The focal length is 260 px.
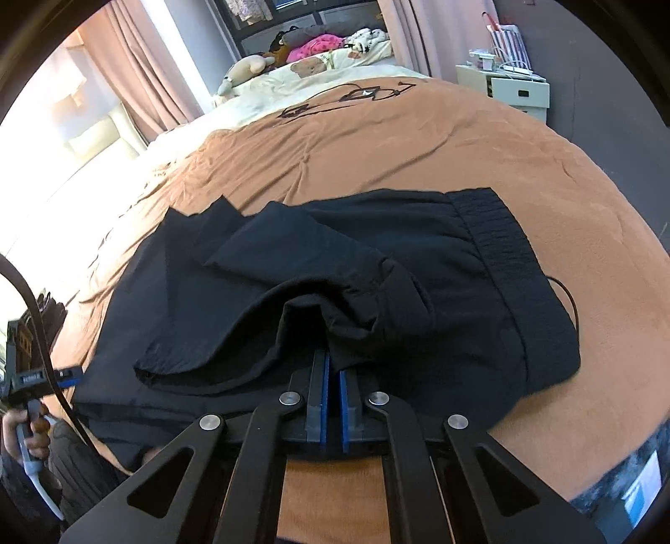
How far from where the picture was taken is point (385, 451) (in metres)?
0.07

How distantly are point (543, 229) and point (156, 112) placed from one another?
200.1 cm

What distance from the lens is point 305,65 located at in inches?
43.63

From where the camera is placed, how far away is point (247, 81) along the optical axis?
3.800ft

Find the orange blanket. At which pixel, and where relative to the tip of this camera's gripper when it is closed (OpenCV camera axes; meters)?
(419, 146), offset (0.134, -0.252, 0.223)

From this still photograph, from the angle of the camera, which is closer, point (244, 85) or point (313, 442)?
point (313, 442)

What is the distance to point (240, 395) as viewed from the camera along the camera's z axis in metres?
0.15

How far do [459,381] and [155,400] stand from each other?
8.52 inches

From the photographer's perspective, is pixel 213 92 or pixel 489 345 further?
pixel 213 92

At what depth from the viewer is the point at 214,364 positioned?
6.33 inches

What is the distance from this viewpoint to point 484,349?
4.86 inches

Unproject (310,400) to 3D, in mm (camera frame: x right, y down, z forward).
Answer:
(-7, 37, 80)

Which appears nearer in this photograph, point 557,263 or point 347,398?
point 347,398

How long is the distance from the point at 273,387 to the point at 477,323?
12.2cm

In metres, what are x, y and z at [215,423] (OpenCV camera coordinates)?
(-0.034, 0.041, 0.065)

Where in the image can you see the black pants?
(293, 293)

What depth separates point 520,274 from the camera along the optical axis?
5.50 inches

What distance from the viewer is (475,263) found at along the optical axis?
0.15 m

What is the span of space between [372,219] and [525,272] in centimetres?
12.1
